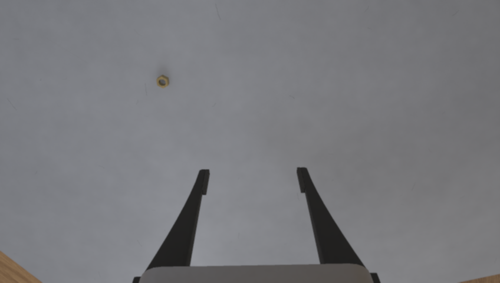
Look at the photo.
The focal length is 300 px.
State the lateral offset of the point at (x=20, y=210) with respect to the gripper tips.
0.272 m to the left
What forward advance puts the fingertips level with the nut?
0.112 m
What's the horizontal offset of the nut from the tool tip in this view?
0.080 m to the left
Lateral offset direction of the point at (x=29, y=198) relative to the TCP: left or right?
Left
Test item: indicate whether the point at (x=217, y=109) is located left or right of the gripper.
Left
